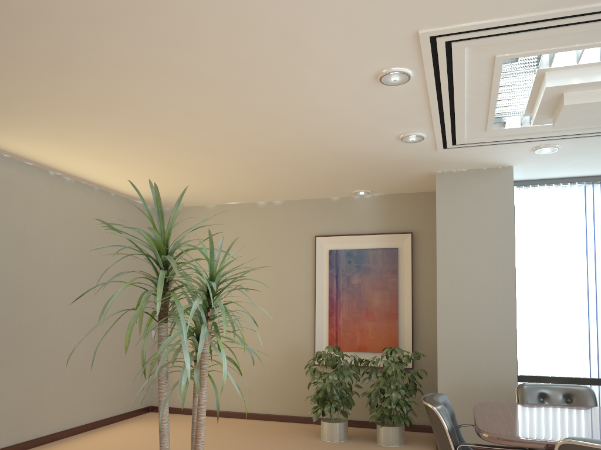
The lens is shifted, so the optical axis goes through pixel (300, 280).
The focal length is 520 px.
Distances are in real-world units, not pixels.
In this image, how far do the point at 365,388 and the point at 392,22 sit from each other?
15.8 ft

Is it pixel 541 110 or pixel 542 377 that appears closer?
pixel 541 110

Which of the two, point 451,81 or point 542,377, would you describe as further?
point 542,377

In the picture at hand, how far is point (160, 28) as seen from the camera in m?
2.89

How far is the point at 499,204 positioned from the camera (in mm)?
5483

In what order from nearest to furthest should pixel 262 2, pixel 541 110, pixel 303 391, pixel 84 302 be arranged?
pixel 262 2 < pixel 541 110 < pixel 84 302 < pixel 303 391

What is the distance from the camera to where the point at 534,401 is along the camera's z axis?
178 inches

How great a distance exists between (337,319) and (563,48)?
4.36m

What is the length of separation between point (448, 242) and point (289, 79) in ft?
9.40

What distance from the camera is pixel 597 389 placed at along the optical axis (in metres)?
5.77

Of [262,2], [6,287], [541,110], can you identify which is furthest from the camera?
[6,287]

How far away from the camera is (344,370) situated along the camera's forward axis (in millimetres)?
5825

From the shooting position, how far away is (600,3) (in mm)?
2618

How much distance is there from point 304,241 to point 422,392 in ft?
8.35

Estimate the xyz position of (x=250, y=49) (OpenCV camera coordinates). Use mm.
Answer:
(-298, -1386, 3108)

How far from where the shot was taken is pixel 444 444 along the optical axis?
3503 mm

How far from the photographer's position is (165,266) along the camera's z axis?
7.63ft

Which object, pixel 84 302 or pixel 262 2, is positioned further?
pixel 84 302

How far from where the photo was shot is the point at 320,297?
6.93 metres

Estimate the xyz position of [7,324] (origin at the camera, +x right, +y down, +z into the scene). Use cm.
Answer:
(-298, 46, 527)

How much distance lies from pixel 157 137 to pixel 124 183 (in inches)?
72.8

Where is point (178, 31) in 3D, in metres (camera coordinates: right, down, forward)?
(-0.69, -1.40, 2.92)

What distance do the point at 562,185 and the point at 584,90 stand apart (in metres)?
2.86
